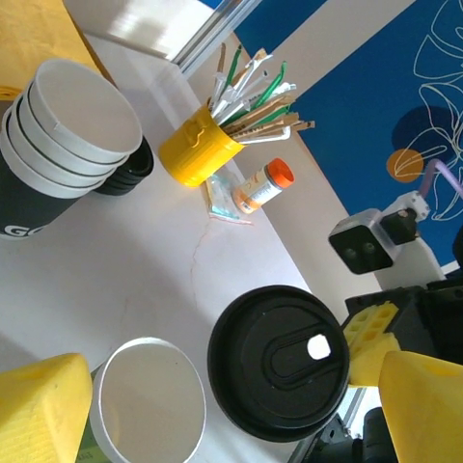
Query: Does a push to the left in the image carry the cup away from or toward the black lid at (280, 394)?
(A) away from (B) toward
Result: (A)
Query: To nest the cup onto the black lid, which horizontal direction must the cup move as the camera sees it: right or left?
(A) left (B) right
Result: (B)
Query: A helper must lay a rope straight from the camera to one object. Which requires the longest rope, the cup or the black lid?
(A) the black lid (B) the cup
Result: (B)
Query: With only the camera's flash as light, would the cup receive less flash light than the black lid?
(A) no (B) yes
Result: (B)
